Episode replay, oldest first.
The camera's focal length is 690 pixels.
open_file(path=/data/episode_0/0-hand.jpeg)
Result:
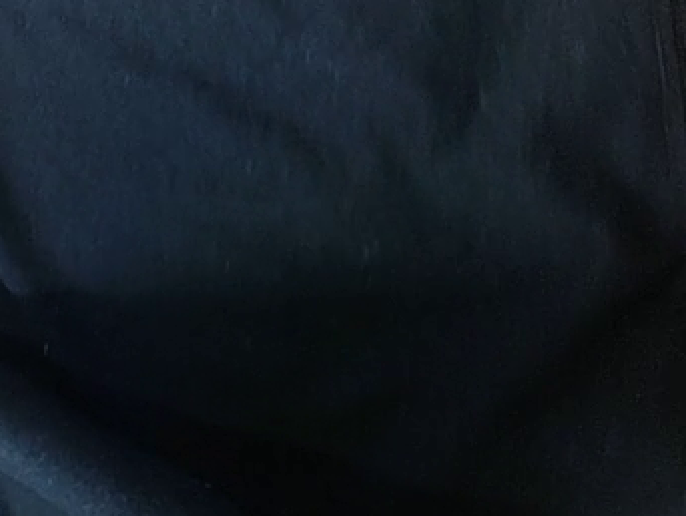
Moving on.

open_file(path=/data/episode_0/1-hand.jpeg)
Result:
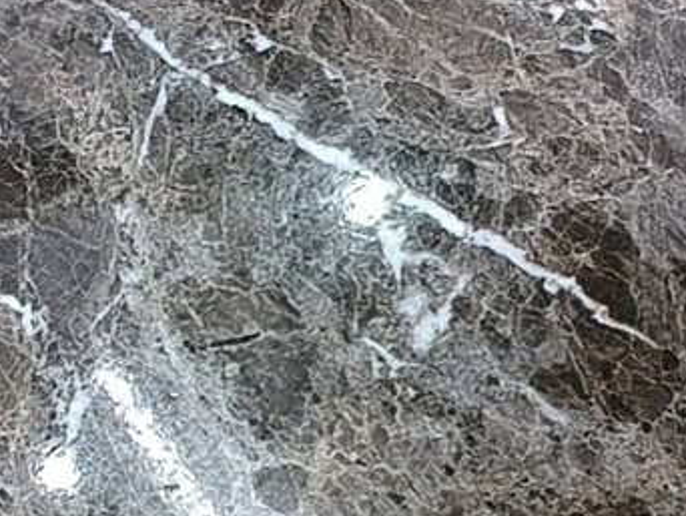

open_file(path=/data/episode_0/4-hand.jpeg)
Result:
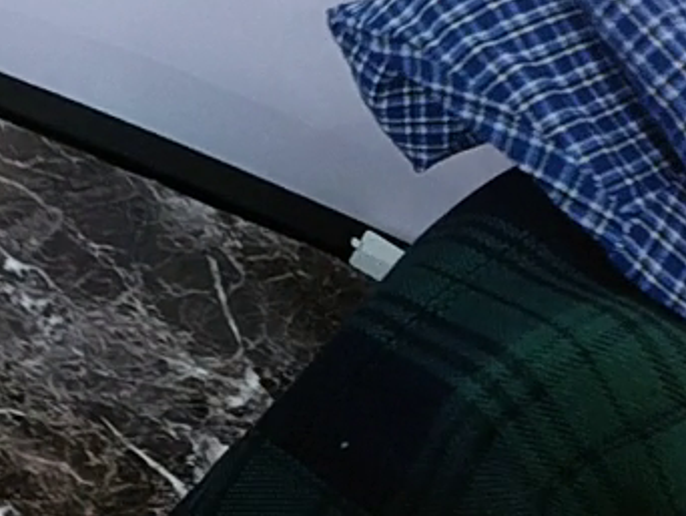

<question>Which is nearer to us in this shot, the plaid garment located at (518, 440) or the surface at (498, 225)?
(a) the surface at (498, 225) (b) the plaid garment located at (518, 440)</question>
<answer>(b) the plaid garment located at (518, 440)</answer>
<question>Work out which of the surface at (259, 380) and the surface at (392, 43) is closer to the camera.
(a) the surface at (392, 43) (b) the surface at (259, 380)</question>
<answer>(a) the surface at (392, 43)</answer>
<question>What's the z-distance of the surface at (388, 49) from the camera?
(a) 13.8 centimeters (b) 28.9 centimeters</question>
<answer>(a) 13.8 centimeters</answer>
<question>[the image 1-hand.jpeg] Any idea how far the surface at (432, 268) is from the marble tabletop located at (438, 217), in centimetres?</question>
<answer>1.6 centimeters.</answer>
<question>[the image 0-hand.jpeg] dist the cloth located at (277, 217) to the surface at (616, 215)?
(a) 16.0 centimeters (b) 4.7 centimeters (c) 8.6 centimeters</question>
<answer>(c) 8.6 centimeters</answer>
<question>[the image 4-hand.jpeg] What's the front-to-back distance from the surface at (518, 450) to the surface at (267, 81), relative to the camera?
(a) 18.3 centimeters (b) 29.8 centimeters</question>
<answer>(a) 18.3 centimeters</answer>
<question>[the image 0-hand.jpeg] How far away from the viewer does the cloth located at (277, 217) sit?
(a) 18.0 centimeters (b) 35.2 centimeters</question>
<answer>(a) 18.0 centimeters</answer>
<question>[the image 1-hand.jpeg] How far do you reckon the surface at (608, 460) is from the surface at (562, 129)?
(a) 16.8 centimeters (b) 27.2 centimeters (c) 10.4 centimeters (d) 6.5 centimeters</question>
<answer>(c) 10.4 centimeters</answer>
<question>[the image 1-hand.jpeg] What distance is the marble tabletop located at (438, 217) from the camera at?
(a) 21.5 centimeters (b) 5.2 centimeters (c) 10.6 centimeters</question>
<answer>(a) 21.5 centimeters</answer>
